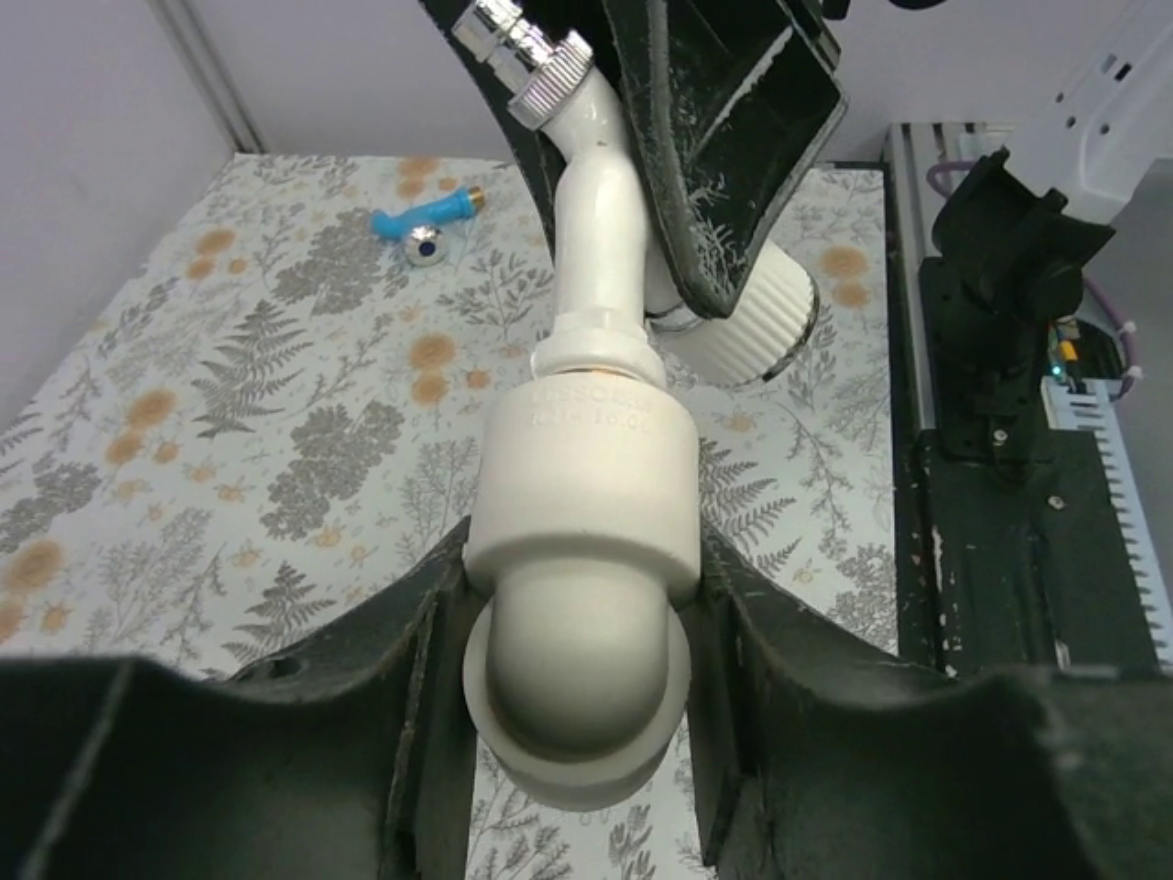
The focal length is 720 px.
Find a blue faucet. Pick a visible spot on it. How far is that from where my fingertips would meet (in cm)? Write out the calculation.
Where the fingertips would meet: pixel (587, 537), depth ≈ 14.9 cm
Blue faucet: pixel (459, 206), depth ≈ 68.0 cm
Forward = object depth - fingertip depth = 68.0 - 14.9 = 53.1 cm
Right of the fingertips ≈ -12.9 cm
Down from the fingertips ≈ -24.3 cm
Distance = √(forward² + right² + down²) = √(53.1² + (-12.9)² + (-24.3)²) = 59.8 cm
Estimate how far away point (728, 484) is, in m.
0.493
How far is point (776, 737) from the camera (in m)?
0.070
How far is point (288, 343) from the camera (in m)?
0.619
